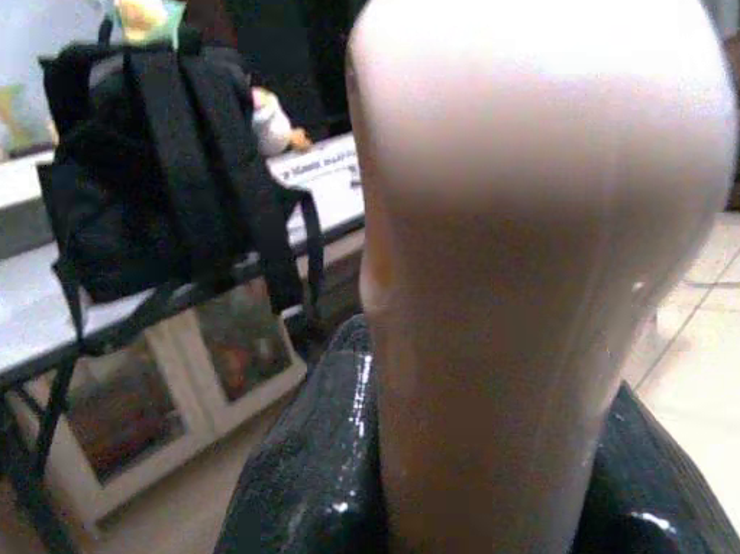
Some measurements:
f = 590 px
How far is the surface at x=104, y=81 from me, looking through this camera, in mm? The depth is 673 mm.
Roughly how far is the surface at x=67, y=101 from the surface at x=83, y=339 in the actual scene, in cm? Close to 29.2 cm.
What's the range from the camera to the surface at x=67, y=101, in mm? It's 743 mm away.
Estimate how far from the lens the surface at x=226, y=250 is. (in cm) It's about 72.6 cm away.
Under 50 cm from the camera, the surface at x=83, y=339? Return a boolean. false
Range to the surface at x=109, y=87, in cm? 67.4 cm or so.
